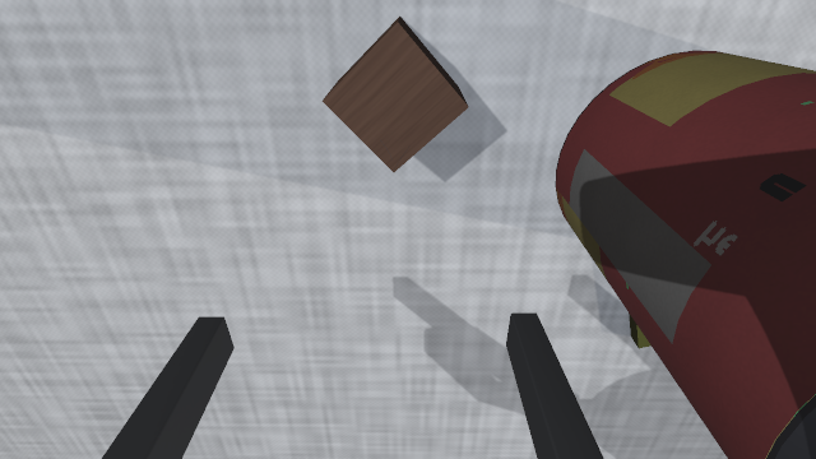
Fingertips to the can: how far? 7.2cm
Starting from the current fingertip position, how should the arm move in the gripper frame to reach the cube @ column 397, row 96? right 0.7cm, up 4.5cm, forward 4.0cm
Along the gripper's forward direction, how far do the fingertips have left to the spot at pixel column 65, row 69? 6.9cm
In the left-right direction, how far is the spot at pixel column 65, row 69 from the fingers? left 10.1cm
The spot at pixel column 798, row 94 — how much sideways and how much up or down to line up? right 8.6cm, up 5.2cm
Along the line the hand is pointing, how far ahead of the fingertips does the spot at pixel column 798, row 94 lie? 1.1cm
